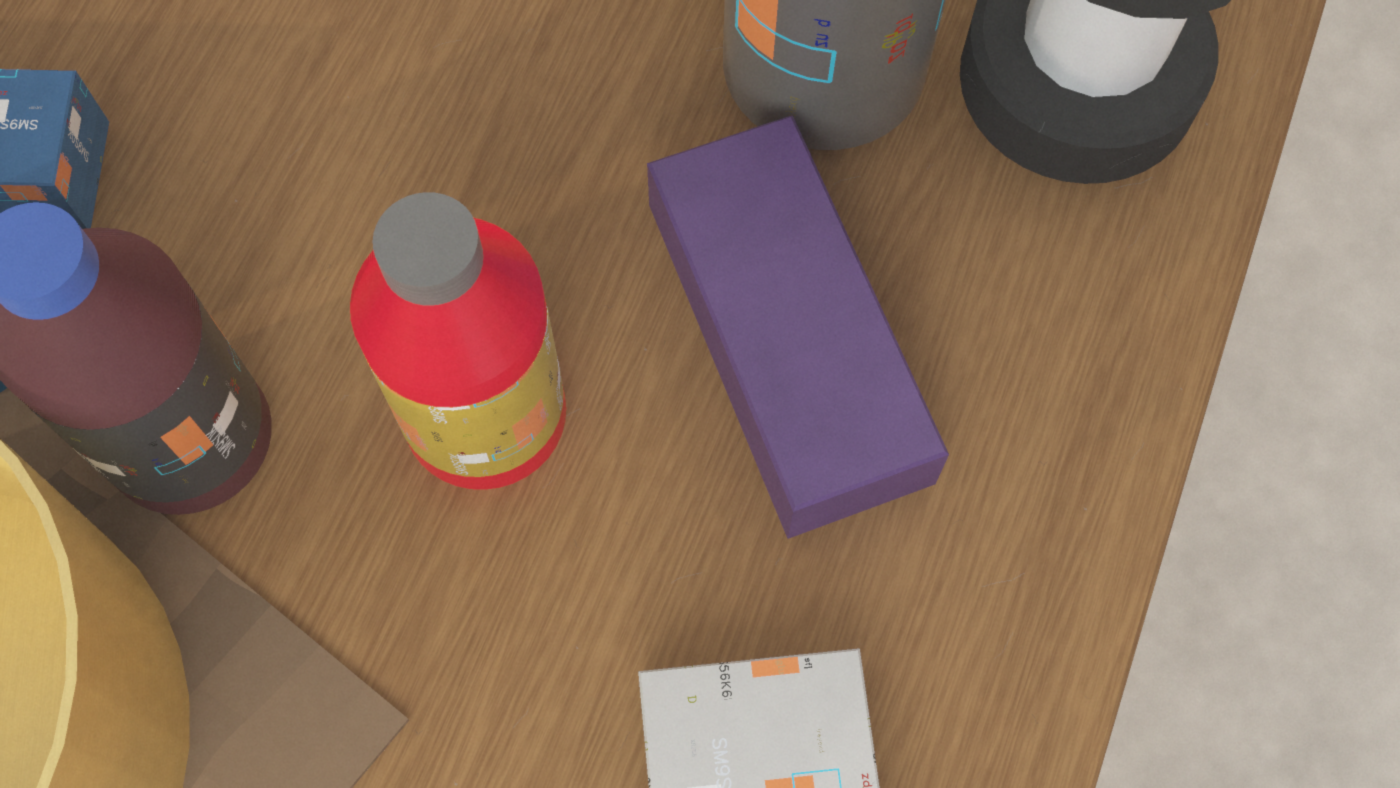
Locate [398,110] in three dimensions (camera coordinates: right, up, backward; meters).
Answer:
(-0.119, 0.112, -0.633)

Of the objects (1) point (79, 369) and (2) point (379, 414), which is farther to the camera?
(2) point (379, 414)

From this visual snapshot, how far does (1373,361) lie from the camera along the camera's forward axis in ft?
4.33

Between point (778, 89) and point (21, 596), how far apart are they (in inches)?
12.73

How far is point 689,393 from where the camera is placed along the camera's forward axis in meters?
0.59

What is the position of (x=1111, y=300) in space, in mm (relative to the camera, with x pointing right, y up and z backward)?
(156, 35, -605)

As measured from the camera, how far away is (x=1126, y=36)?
560 mm

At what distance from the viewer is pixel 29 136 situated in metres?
0.58

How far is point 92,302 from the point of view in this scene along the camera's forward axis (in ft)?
1.50

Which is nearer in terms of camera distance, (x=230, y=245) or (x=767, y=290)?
(x=767, y=290)

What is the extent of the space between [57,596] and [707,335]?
9.68 inches

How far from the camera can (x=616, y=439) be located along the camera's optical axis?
584 millimetres

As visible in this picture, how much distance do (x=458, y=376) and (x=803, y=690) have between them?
153 mm

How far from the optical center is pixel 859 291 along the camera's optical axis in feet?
1.86

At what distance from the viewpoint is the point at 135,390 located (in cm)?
47.5

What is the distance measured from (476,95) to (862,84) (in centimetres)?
15.8

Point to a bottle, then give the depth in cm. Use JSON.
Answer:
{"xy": [126, 362], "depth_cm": 46.9}

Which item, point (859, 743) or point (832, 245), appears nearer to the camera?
point (859, 743)
